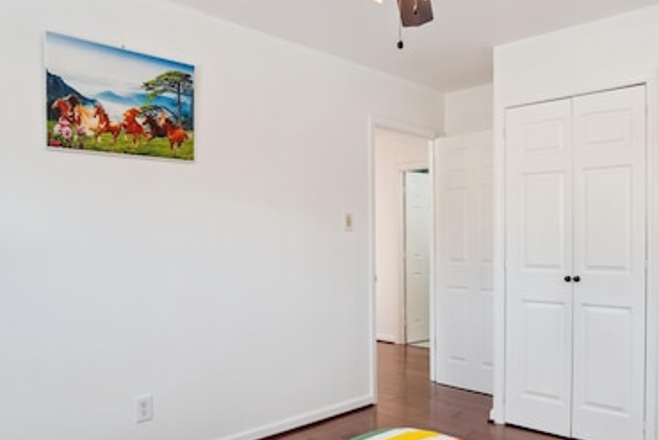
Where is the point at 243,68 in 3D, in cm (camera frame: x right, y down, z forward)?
(-50, -91, 346)

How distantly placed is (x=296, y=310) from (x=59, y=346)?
1.37m

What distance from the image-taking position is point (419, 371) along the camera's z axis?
16.4ft

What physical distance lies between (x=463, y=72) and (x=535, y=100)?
89 centimetres

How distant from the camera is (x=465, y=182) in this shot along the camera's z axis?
4357 mm

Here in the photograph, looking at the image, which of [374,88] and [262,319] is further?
[374,88]

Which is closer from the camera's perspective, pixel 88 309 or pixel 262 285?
pixel 88 309

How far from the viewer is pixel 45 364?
271 centimetres

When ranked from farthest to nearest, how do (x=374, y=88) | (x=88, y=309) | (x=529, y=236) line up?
1. (x=374, y=88)
2. (x=529, y=236)
3. (x=88, y=309)

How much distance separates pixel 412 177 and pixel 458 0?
3.57 metres

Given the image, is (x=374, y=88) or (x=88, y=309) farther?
(x=374, y=88)

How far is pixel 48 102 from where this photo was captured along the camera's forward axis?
2772mm

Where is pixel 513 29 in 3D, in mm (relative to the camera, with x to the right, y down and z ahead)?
(1148, -1175, 3292)

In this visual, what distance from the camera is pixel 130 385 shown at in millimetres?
2952

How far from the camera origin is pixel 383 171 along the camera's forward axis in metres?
6.43

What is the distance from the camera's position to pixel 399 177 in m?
6.29

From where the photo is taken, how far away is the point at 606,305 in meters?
2.99

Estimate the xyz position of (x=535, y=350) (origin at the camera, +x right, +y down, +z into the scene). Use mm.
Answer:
(1345, 849, 3330)

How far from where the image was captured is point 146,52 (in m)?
3.09

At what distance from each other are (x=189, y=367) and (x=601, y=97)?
286 cm

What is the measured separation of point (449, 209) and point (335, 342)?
151cm

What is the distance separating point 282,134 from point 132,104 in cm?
93

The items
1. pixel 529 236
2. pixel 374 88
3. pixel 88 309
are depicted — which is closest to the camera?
pixel 88 309
